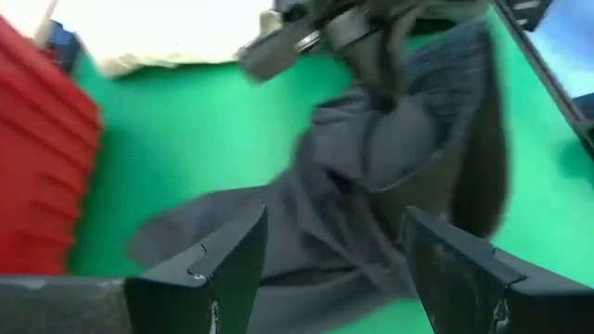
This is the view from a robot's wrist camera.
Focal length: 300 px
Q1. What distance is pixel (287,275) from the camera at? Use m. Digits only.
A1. 0.301

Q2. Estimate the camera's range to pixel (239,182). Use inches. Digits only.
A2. 14.8

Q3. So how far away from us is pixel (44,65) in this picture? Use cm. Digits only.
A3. 32.8

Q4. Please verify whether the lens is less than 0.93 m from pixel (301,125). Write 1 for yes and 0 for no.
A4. 1

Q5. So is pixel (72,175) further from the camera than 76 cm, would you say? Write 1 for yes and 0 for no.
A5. 0

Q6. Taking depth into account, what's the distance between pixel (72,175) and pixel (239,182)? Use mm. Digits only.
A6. 196

